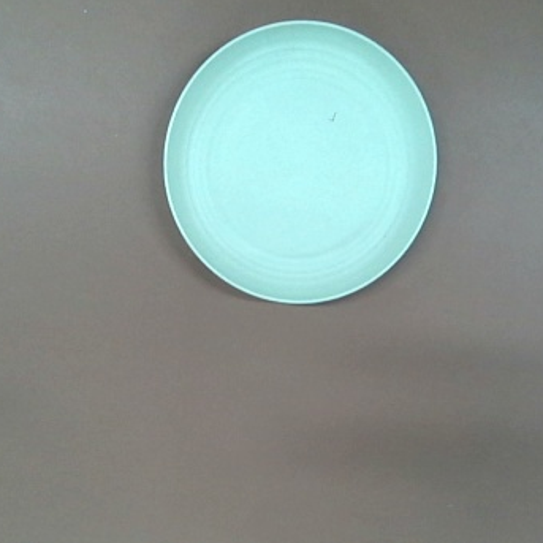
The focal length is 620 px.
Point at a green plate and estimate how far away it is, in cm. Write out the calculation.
Position in the image: (299, 141)
Opposite edges: (300, 21), (300, 303)
Size in the image = 303 − 21 = 282 px
Actual size ≈ 22.8 cm
Distance from the camera = focal length × actual size / size in the image = 620 × 22.8 / 282 = 50.1 cm
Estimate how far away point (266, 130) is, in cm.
51.5
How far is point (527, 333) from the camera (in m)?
0.566
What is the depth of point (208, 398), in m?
0.573
